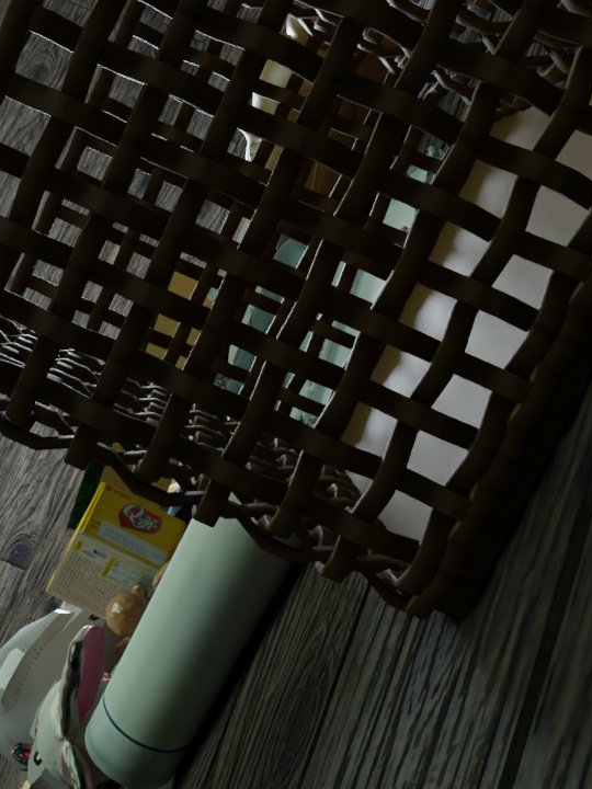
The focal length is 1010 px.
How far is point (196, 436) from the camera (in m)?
1.285
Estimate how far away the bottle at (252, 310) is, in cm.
100.6
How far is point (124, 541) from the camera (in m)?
1.113
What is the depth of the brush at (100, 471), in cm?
99.1
